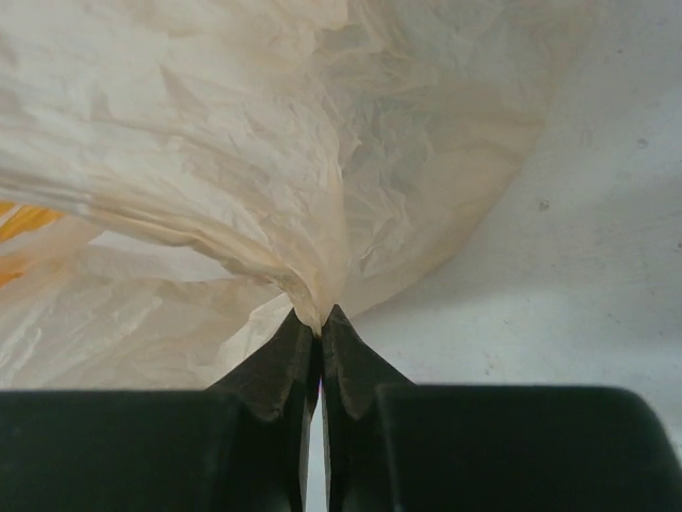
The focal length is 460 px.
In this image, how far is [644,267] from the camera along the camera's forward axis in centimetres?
18.0

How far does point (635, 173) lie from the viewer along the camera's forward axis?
0.603 ft

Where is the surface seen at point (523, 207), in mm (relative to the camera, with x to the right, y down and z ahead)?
(84, -22, 215)

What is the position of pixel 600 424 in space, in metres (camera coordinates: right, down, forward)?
(0.018, 0.012, 0.033)

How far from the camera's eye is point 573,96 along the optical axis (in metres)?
0.202

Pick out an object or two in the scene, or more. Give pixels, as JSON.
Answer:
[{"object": "film", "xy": [199, 140]}]

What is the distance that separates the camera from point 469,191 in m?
0.225

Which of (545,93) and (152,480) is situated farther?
(545,93)

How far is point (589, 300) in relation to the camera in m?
0.193

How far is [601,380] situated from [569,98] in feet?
0.393

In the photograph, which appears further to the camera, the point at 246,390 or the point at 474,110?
the point at 474,110

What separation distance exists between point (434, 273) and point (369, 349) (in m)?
0.153

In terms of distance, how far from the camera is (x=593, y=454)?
31 millimetres

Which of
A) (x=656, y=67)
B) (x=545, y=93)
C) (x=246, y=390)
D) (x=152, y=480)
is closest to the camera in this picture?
(x=152, y=480)

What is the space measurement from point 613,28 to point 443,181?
9.2 cm

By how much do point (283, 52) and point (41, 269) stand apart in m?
0.221

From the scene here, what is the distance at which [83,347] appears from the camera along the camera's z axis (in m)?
0.293

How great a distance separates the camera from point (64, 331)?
0.296 m
